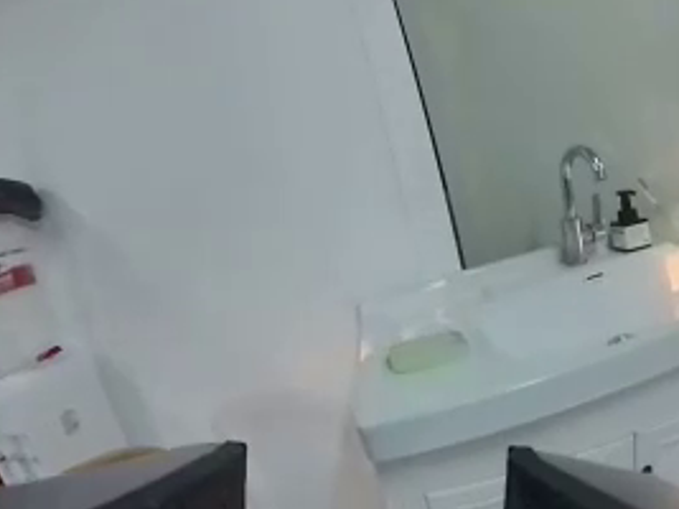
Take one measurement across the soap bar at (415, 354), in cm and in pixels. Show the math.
Actual span: about 13.4 cm
Edges: (385, 362), (466, 342)
Span in pixels = sqrt((466 - 385)^2 + (362 - 342)^2) = 83 px
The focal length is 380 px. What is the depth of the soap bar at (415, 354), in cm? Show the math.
Distance from the camera = focal length * actual span / span in pixels = 380 * 13.4 / 83 = 61.3 cm
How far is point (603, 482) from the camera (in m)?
0.07
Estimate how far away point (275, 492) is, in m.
1.00
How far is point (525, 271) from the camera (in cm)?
85.4
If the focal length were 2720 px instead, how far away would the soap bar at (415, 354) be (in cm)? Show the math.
Distance from the camera = focal length * actual span / span in pixels = 2720 * 13.4 / 83 = 439.1 cm
